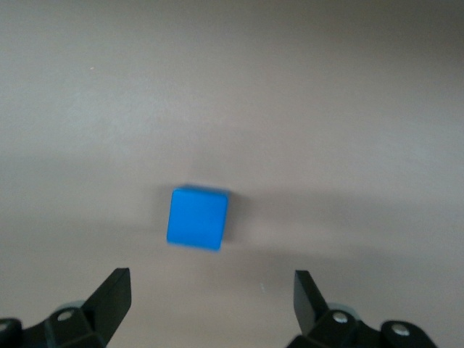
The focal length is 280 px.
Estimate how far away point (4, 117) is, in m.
0.292
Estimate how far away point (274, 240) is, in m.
0.297
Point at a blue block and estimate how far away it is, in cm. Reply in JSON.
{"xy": [199, 208], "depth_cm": 25.1}
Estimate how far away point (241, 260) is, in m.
0.299
